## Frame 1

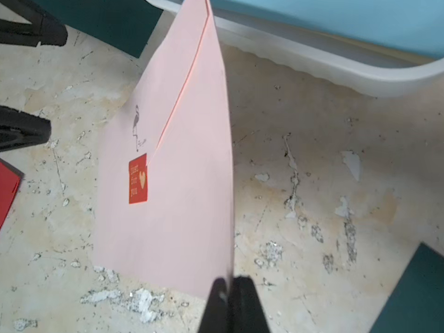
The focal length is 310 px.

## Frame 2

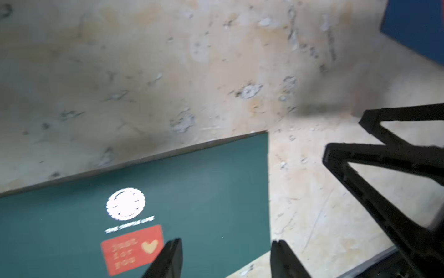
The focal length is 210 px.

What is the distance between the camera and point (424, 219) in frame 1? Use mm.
Maybe 195 millimeters.
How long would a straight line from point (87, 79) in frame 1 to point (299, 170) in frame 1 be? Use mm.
approx 229 millimeters
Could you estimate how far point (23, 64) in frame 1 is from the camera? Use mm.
That's 353 millimeters.
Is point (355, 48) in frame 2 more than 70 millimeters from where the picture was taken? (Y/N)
Y
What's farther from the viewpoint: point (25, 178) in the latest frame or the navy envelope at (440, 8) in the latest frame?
The navy envelope at (440, 8) in the latest frame lies farther out.
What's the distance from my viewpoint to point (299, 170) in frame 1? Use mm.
The depth is 225 millimeters.
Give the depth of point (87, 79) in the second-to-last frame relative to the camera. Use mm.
312 millimeters.
